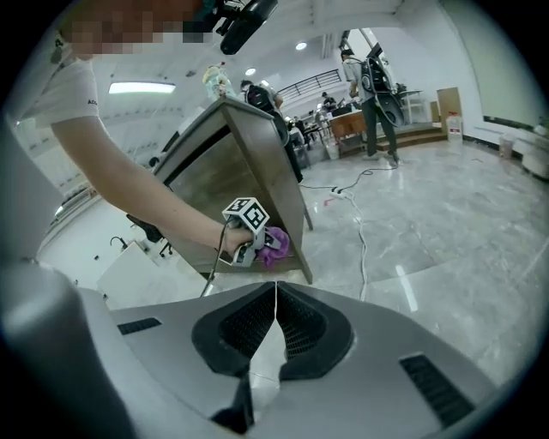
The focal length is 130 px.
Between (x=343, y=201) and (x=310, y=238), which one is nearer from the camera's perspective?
(x=310, y=238)

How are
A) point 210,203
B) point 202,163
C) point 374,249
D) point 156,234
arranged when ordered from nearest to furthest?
1. point 202,163
2. point 210,203
3. point 374,249
4. point 156,234

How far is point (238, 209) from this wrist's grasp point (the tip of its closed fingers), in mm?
204

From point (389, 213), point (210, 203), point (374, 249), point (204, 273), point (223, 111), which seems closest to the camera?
point (223, 111)

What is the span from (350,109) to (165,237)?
3311 millimetres

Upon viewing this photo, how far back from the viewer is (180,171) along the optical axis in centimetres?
37.5

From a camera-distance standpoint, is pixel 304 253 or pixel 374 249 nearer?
pixel 374 249

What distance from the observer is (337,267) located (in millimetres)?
572

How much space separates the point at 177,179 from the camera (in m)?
0.397

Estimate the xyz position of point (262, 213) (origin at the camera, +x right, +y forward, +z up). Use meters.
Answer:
(-0.031, 0.312, 0.013)

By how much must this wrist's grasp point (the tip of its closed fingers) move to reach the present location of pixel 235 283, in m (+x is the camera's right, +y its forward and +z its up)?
(-0.246, 0.657, -0.368)

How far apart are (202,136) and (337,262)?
2.429 ft

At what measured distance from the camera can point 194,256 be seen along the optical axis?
679mm

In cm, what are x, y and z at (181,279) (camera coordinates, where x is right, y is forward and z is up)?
(-93.3, 105.8, -61.9)

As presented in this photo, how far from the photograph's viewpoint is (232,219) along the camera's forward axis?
0.963 feet

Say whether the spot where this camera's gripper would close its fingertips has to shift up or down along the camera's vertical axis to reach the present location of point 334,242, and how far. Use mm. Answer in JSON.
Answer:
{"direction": "down", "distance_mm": 87}

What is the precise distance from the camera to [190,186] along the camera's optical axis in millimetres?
402

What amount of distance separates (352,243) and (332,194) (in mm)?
625

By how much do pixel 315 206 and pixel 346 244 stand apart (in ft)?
1.825

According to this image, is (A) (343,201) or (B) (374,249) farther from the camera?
(A) (343,201)

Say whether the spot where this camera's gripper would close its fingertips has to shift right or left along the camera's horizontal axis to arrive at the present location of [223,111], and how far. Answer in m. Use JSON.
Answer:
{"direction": "left", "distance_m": 0.116}

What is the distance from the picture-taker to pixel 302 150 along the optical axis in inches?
102.15

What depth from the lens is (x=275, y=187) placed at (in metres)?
0.410

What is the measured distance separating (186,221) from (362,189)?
1.278 meters

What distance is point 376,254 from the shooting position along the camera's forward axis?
52.0 cm

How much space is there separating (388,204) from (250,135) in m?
0.960

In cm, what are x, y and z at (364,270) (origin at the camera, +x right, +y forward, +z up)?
(40.4, 48.6, -23.4)
